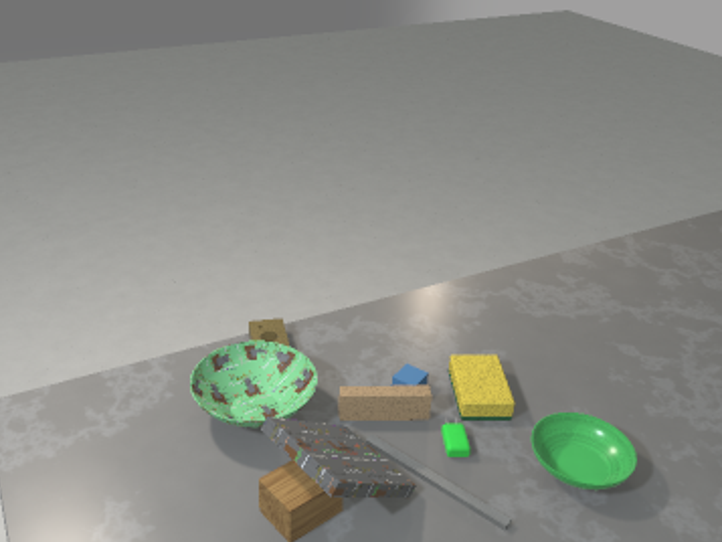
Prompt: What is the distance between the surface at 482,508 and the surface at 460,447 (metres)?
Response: 0.091 m

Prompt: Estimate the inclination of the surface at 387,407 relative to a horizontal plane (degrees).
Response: 89°

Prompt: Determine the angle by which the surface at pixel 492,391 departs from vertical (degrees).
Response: 90°

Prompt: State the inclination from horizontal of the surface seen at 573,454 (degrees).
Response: 2°

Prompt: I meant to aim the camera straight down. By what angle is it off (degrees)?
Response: 59°

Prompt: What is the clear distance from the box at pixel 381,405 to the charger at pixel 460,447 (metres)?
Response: 0.021 m

